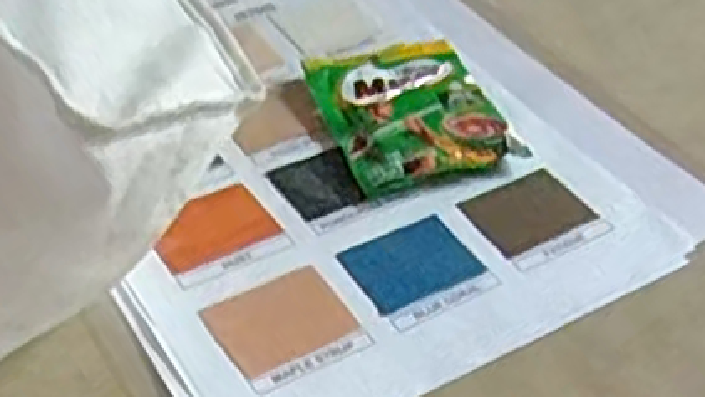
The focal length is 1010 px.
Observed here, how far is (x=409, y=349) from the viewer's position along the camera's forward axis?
0.383m

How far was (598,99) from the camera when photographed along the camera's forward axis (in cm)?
51.4

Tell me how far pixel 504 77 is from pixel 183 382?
0.804 feet

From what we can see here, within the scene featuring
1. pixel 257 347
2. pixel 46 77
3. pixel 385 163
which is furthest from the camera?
pixel 385 163

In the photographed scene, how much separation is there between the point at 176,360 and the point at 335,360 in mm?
59

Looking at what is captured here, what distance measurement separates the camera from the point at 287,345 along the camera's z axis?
0.384 m

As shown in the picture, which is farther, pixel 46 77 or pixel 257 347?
pixel 257 347

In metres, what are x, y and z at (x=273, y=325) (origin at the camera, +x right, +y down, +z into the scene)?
(-0.030, 0.050, 0.392)

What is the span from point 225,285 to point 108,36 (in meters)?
0.124

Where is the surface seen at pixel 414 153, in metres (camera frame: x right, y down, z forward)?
(0.028, -0.020, 0.456)

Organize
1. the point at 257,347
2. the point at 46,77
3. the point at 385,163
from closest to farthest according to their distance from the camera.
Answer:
the point at 46,77 < the point at 257,347 < the point at 385,163

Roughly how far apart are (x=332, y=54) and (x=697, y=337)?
0.822ft

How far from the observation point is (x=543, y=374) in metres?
0.374

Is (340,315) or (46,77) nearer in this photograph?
(46,77)

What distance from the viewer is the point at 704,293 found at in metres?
0.404

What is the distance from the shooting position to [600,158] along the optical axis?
0.471 metres

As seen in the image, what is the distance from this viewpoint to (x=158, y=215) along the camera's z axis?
1.098ft

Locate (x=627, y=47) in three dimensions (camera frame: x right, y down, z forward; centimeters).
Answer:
(15.0, -8.2, 54.8)

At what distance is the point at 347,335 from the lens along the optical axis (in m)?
0.388

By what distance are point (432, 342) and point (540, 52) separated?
0.717ft

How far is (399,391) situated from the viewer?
36.8 cm

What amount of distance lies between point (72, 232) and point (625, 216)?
0.798 feet
